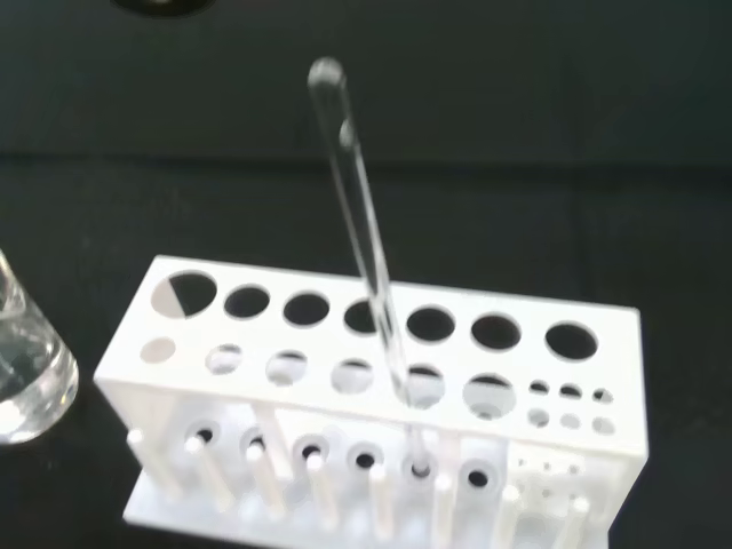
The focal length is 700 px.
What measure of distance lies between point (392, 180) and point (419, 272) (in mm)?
89

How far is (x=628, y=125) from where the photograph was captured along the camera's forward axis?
1.707 feet

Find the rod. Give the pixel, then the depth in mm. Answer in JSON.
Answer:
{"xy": [360, 240], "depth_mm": 205}

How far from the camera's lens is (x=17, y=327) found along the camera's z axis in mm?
341

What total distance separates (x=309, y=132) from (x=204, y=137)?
0.268 ft

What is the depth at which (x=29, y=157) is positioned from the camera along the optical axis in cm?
54.0

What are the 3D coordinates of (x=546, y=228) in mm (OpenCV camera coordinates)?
(116, -31, 460)

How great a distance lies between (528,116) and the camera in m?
0.535

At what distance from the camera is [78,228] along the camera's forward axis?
487 millimetres

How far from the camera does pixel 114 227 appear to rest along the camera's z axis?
48.6 cm

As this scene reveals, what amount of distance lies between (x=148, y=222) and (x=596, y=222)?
303mm

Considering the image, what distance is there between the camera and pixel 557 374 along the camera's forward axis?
289 mm

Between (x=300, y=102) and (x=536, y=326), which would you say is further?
(x=300, y=102)

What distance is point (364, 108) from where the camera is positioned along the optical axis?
0.554m

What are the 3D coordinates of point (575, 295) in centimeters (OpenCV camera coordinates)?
(12.4, 1.2, 42.3)

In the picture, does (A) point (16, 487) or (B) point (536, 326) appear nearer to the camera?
(B) point (536, 326)

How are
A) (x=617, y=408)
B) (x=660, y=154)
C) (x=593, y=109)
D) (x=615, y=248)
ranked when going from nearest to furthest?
(x=617, y=408)
(x=615, y=248)
(x=660, y=154)
(x=593, y=109)

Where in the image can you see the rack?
[378, 344]

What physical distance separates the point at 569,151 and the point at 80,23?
0.468 m
